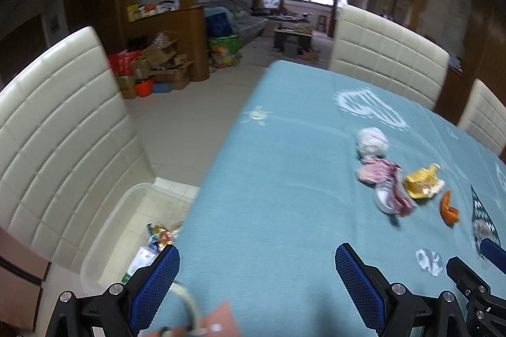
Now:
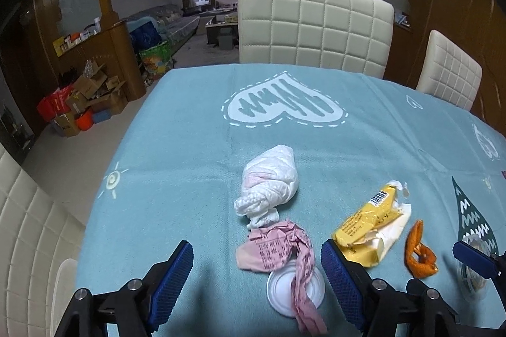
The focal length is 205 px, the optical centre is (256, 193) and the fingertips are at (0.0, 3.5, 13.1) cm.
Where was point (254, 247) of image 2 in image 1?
[370, 168]
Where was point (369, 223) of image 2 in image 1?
[423, 177]
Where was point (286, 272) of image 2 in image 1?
[383, 187]
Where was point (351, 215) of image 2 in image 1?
[413, 172]
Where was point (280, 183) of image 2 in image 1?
[382, 142]
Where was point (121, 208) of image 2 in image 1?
[269, 132]
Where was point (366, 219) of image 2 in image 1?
[421, 175]
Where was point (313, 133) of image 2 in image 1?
[390, 130]
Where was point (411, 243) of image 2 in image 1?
[444, 200]
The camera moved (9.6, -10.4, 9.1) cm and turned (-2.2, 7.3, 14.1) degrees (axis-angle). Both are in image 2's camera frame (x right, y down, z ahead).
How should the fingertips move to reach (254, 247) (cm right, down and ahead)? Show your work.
Match in image 1: (370, 168)
Lens distortion: too large to triangulate
Depth ≈ 13.6 cm
Right of the camera = (x − centre x) × depth ÷ focal length = (254 − 256) × 13.6 ÷ 205 = -0.1 cm
Down from the camera = (y − centre y) × depth ÷ focal length = (247 − 193) × 13.6 ÷ 205 = 3.6 cm
Offset = (right, down, depth) − fingertips = (-0.1, 3.6, 13.6) − (0.0, 3.5, 13.1) = (-0.1, 0.1, 0.5) cm
Would closing now pinch that exact spot? yes
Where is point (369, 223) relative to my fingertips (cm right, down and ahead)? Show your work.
Match in image 1: (423, 177)
Lens distortion: too large to triangulate
Depth ≈ 14.1 cm
Right of the camera ≈ 8.8 cm
Down from the camera ≈ 2.3 cm
Offset = (right, down, depth) − fingertips = (8.8, 2.3, 14.1) − (0.0, 3.5, 13.1) = (8.8, -1.2, 1.0) cm
Would closing now pinch that exact spot? no
